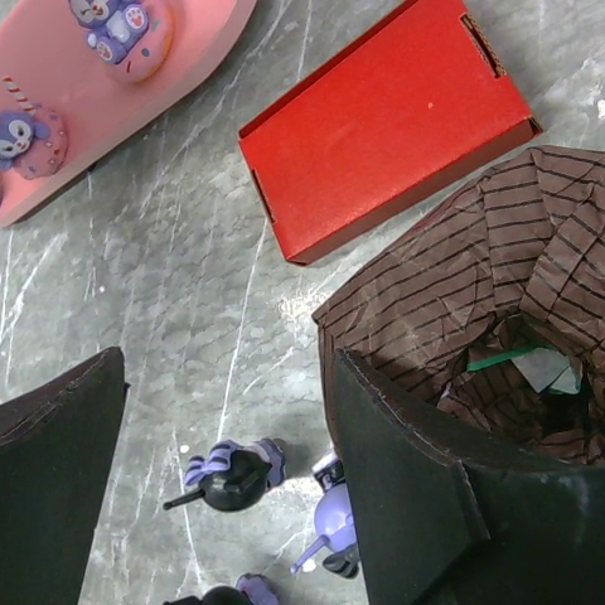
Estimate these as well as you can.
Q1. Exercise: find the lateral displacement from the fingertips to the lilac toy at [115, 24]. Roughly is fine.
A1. Left: 0.08 m

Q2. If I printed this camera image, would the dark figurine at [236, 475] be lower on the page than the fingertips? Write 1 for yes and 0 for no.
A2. 1

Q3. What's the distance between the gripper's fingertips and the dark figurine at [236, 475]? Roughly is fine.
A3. 0.12 m

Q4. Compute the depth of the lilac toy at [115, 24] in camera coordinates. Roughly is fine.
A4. 0.31 m

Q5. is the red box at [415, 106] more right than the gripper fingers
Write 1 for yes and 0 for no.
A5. 1

